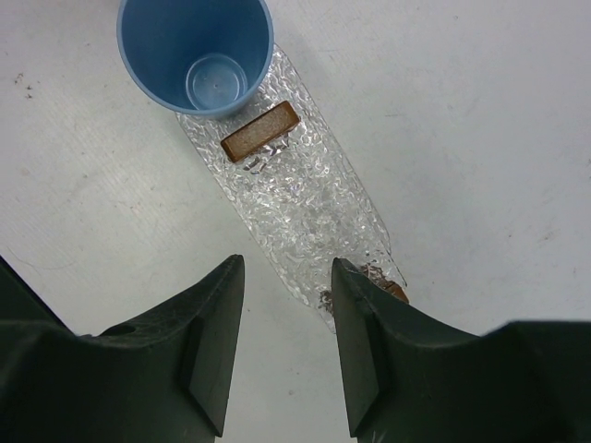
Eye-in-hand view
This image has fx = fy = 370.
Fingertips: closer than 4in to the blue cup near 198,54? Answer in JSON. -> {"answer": false}
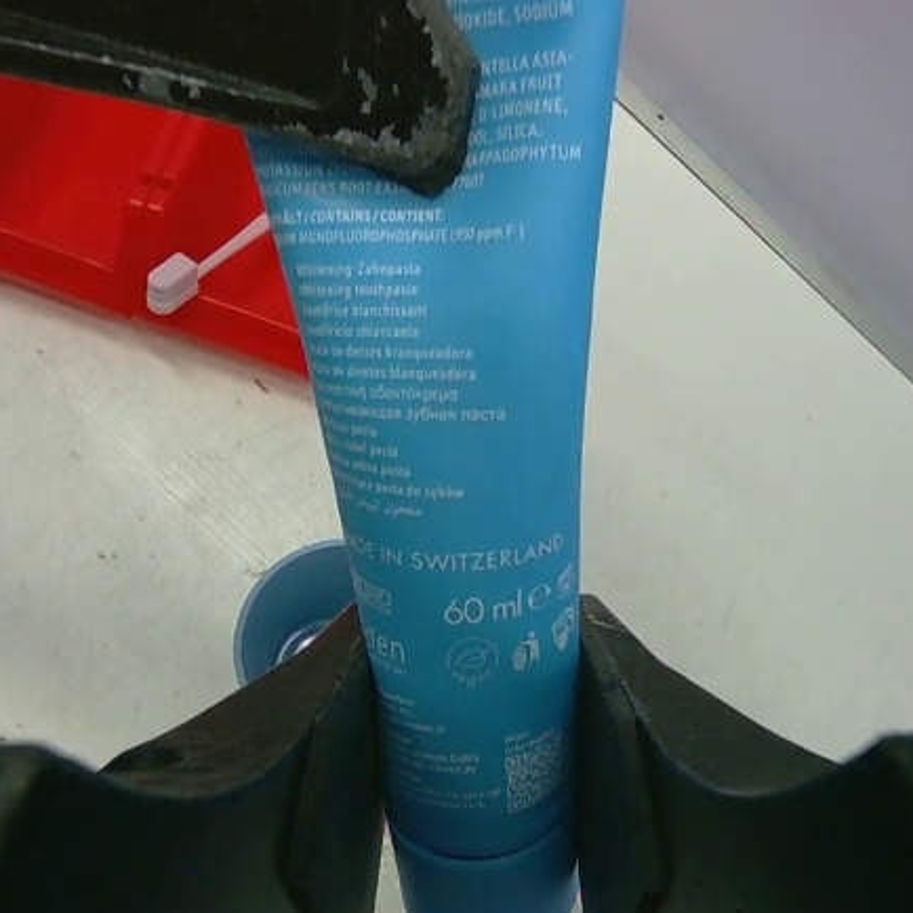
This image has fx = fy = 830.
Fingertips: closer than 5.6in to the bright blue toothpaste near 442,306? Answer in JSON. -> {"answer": true}
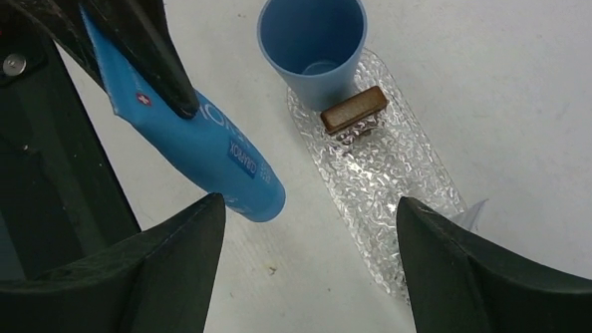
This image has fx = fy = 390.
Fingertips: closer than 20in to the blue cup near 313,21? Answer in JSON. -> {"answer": true}
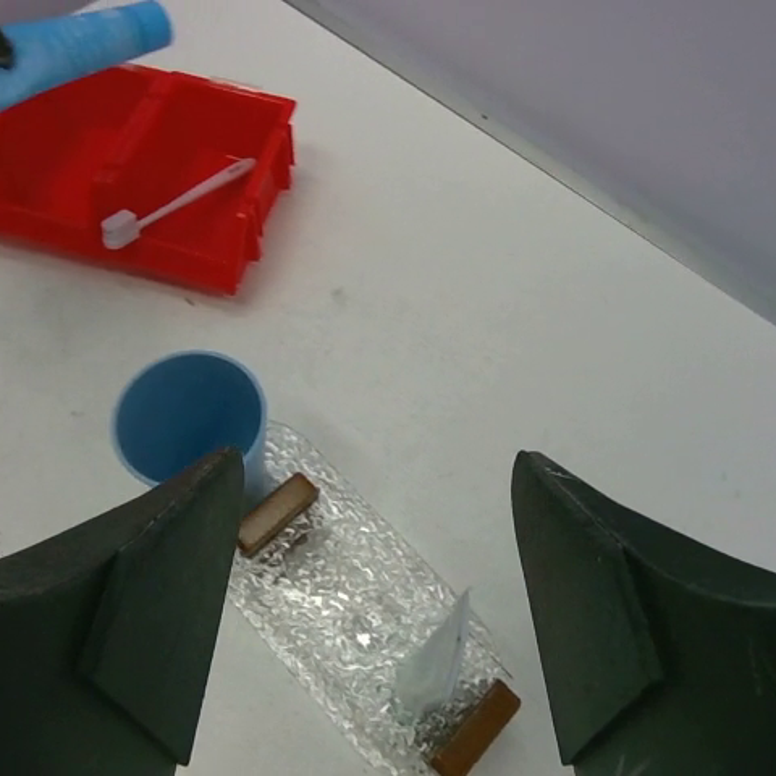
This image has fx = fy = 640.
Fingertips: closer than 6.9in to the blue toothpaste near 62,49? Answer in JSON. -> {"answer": false}
